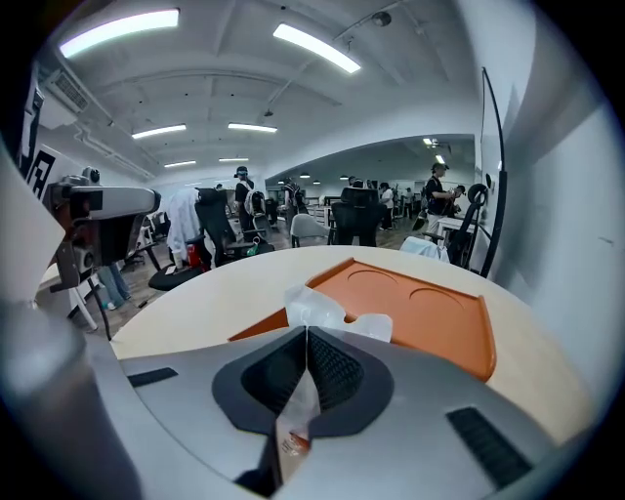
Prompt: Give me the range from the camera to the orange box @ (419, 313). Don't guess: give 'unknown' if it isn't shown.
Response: 16 centimeters

